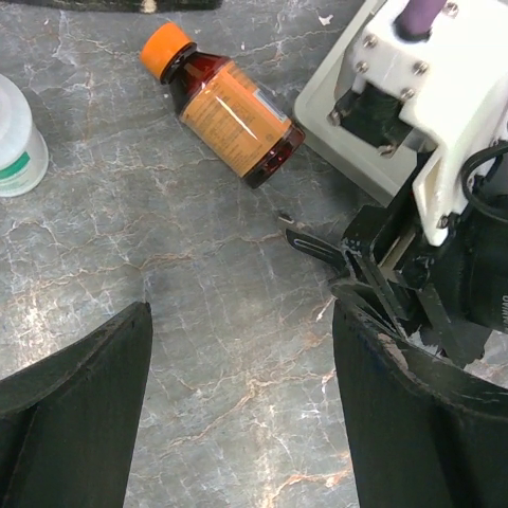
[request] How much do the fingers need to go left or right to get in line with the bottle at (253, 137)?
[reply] Right: 0.007 m.
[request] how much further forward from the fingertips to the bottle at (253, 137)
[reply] About 0.126 m.
